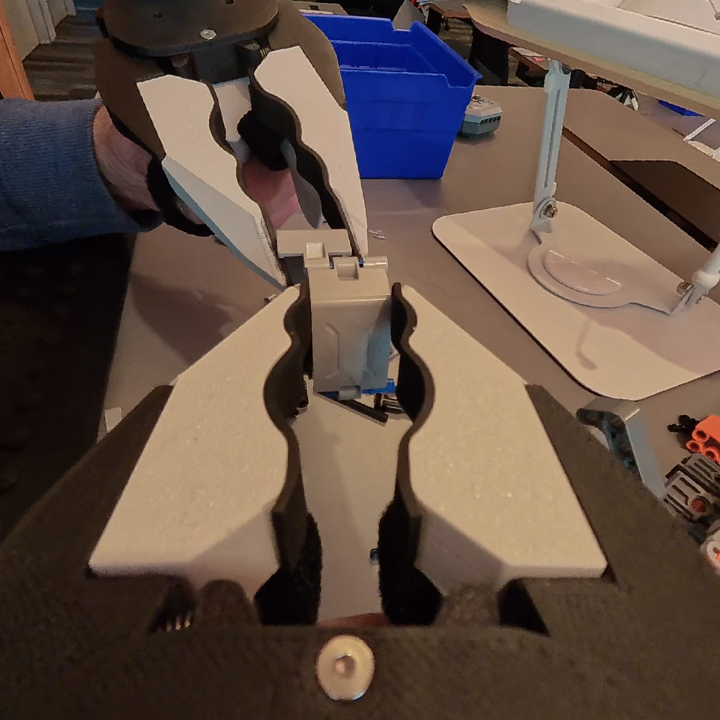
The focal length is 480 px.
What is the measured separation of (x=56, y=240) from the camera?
321 millimetres

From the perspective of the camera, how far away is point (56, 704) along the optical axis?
4.8cm

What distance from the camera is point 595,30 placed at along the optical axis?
0.856 feet

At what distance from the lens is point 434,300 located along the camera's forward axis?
1.164 ft

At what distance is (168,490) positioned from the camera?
2.87 inches

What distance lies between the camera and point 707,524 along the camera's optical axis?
0.164 meters

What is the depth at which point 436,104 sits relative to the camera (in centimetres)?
42.4

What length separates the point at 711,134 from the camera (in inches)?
72.85

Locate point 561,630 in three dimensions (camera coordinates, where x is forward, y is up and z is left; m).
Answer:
(0.059, -0.031, -0.023)

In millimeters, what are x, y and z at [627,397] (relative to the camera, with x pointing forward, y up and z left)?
(303, -21, -165)

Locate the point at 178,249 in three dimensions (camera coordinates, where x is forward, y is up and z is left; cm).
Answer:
(36.7, 8.8, 14.1)

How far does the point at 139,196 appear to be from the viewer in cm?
28.6
